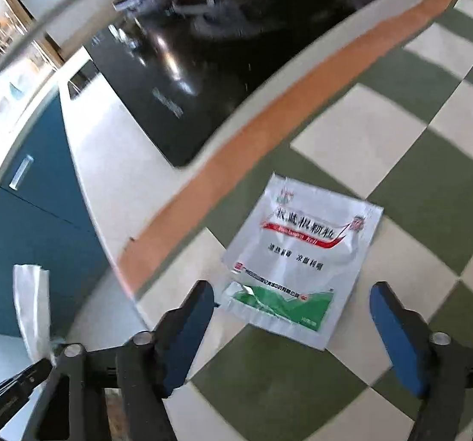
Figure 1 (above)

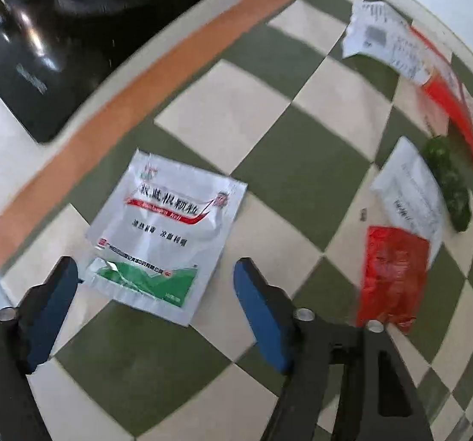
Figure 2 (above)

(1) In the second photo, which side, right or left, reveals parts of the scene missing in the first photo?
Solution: right
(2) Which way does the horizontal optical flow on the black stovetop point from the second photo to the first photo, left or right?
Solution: right
